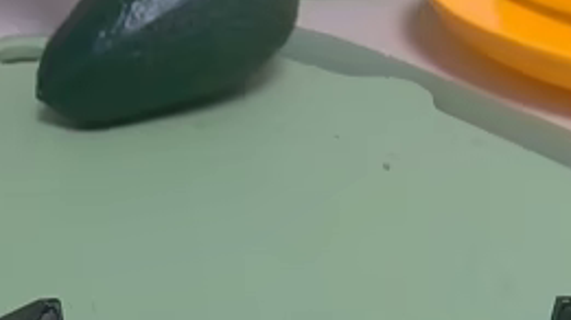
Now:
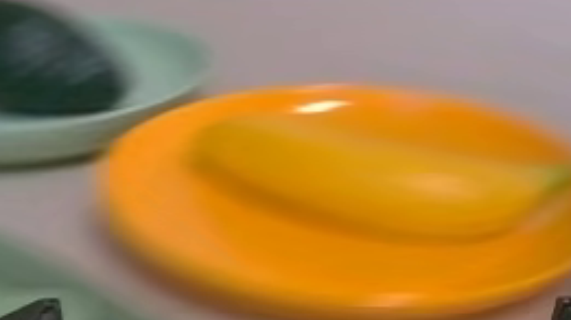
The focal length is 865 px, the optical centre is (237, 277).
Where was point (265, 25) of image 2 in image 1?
out of view
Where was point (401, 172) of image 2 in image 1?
out of view
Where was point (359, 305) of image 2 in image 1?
out of view
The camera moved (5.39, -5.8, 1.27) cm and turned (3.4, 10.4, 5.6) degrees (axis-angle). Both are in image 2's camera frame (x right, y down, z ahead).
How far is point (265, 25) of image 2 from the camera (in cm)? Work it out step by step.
In image 1: out of view, so can't triangulate
Depth by eye ~ 55.7 cm
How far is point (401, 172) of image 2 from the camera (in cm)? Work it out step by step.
In image 1: out of view, so can't triangulate
Depth by eye ~ 32.0 cm
